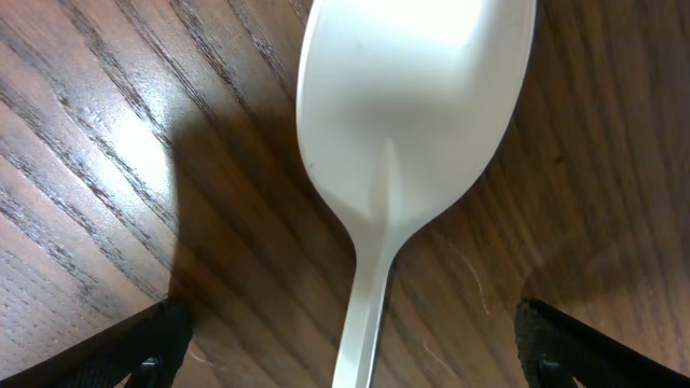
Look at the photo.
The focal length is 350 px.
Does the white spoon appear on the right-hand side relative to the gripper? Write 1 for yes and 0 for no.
1
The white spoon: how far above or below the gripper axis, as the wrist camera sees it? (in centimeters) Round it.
7 centimeters up.
